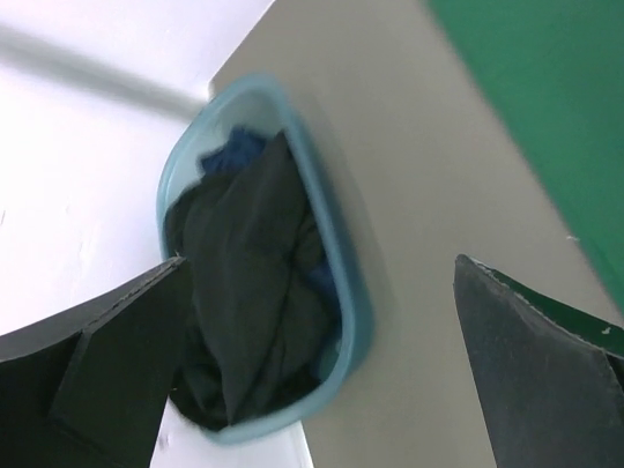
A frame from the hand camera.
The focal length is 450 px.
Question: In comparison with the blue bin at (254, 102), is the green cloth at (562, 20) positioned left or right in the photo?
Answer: Right.

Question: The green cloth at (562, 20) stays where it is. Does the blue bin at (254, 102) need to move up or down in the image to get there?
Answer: Up.

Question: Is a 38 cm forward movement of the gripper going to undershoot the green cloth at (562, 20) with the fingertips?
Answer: No.

